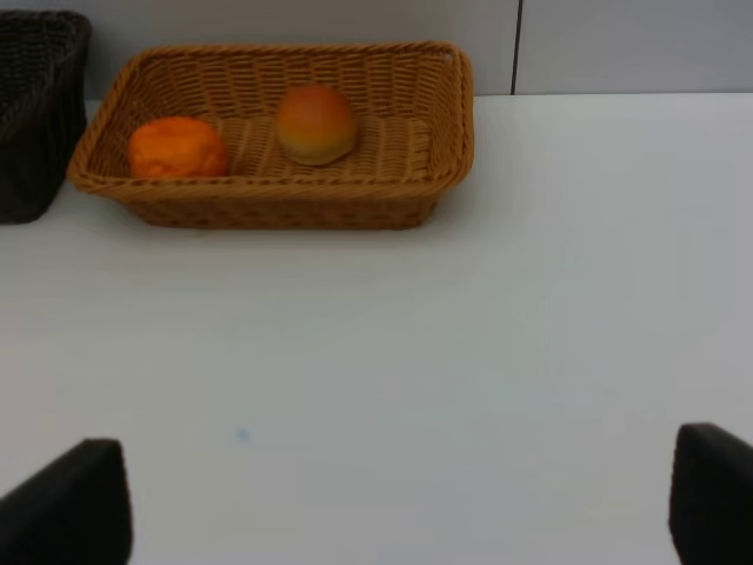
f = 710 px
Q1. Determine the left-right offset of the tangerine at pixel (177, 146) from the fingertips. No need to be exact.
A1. left: 147 mm

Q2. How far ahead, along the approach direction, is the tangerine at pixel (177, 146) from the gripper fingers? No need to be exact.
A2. 418 mm

